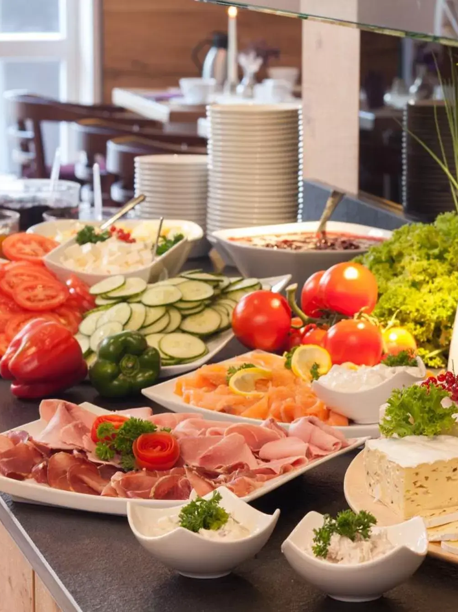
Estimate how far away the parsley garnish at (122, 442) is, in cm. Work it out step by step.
Edge pixels: (93, 429), (158, 429)
Actual size ≈ 6.8 cm
Size in the image = 158 - 93 = 65 px
Focal length ≈ 2030 px
Depth = focal length · actual size / size in the image = 2030 · 6.8 / 65 = 212.4 cm
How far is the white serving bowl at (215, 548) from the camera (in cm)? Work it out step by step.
Edge pixels: (134, 535), (279, 510)
Actual size ≈ 14.1 cm
Size in the image = √((279 - 134)² + (535 - 510)²) = 147 px
Depth = focal length · actual size / size in the image = 2030 · 14.1 / 147 = 194.7 cm
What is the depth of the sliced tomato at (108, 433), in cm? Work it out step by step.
Edge pixels: (121, 415), (94, 443)
Actual size ≈ 4.1 cm
Size in the image = √((121 - 94)² + (443 - 415)²) = 39 px
Depth = focal length · actual size / size in the image = 2030 · 4.1 / 39 = 213.4 cm
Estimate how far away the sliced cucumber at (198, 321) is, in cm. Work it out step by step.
Edge pixels: (181, 330), (219, 313)
Actual size ≈ 5.3 cm
Size in the image = √((219 - 181)² + (330 - 313)²) = 42 px
Depth = focal length · actual size / size in the image = 2030 · 5.3 / 42 = 256.2 cm
